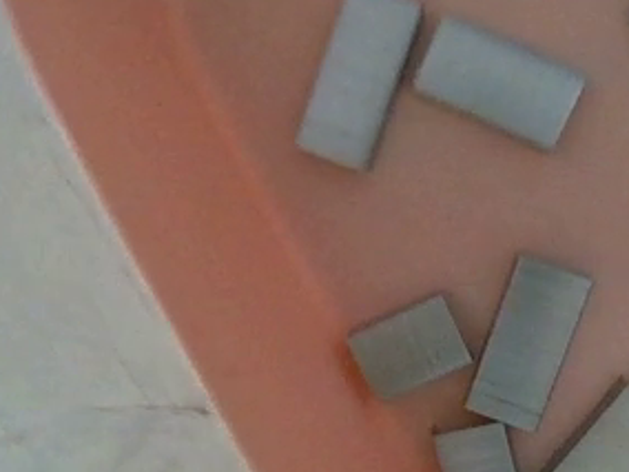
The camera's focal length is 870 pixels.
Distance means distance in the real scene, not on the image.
* **point (320, 134)–point (158, 415) distance:** 5.9 centimeters
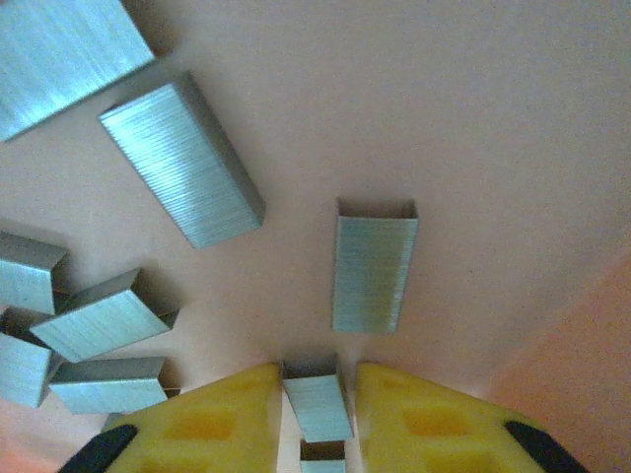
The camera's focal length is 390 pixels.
* **point (311, 418)–point (472, 257) distance:** 5.6 centimeters
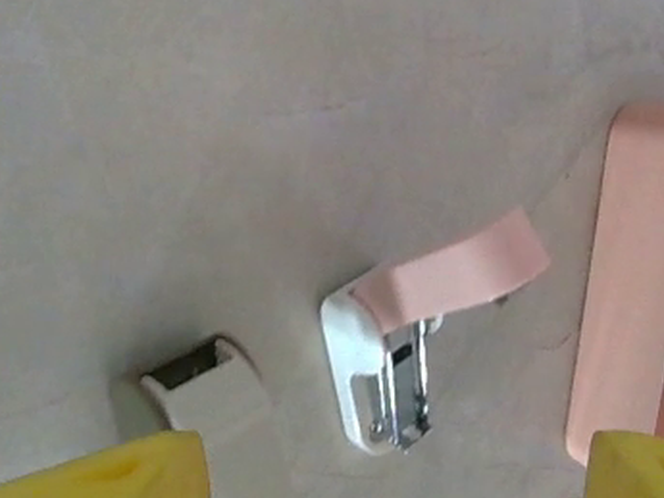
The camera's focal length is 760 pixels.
* **point (280, 352)–point (568, 97) distance:** 15.6 centimeters
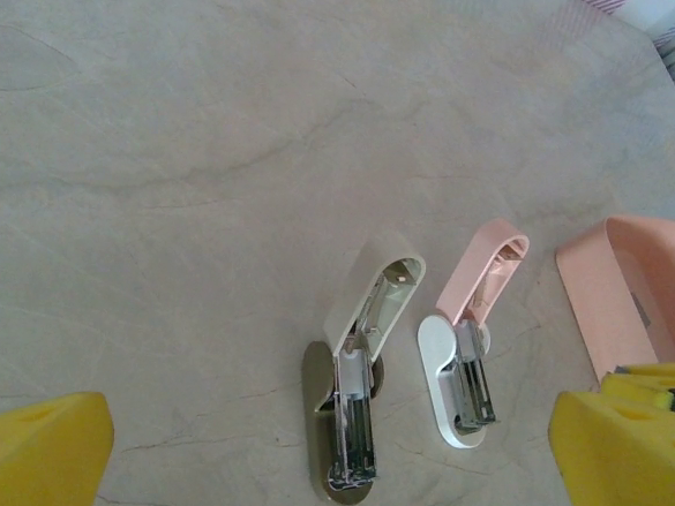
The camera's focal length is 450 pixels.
* **point (563, 266)–point (45, 278) distance:** 31.5 centimeters
